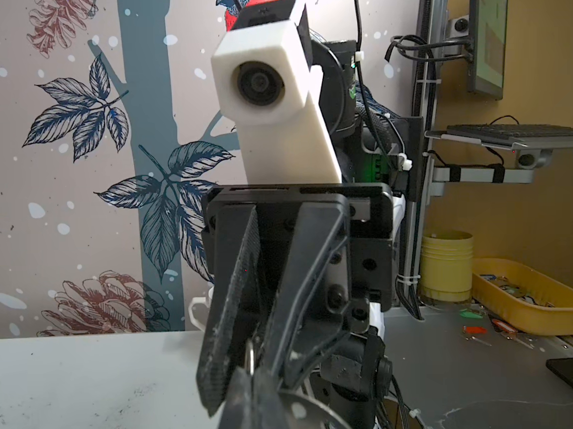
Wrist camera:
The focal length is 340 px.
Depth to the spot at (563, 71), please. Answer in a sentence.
The spot at (563, 71) sits about 840 millimetres away.
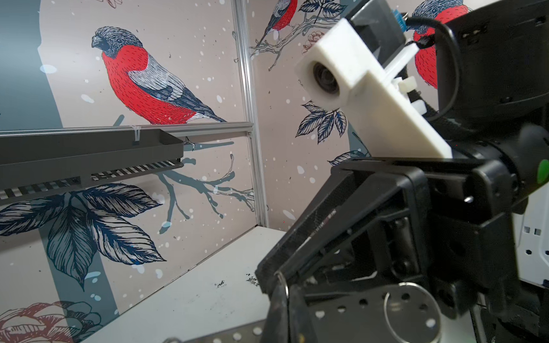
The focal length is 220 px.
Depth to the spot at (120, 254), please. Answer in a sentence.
The spot at (120, 254) sits about 594 millimetres away.
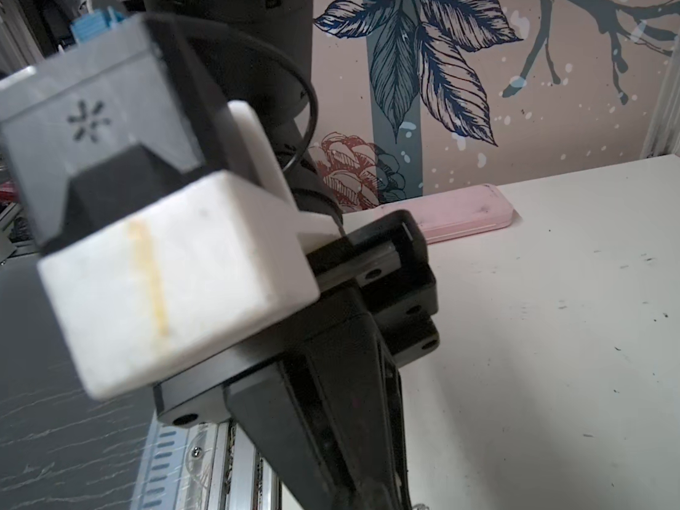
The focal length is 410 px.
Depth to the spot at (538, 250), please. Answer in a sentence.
The spot at (538, 250) sits about 573 millimetres away.
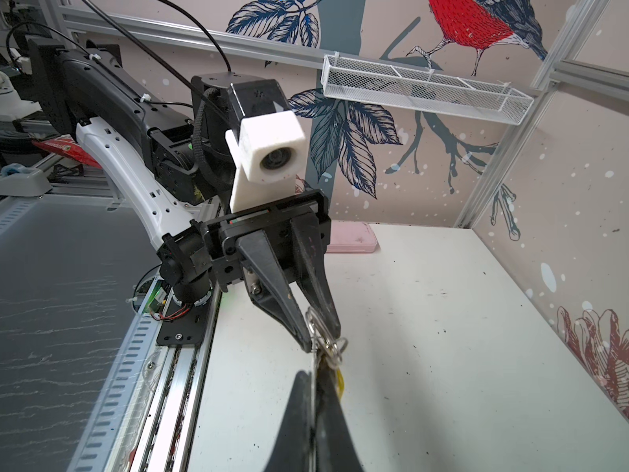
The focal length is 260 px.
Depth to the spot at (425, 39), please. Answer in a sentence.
The spot at (425, 39) sits about 573 millimetres away.
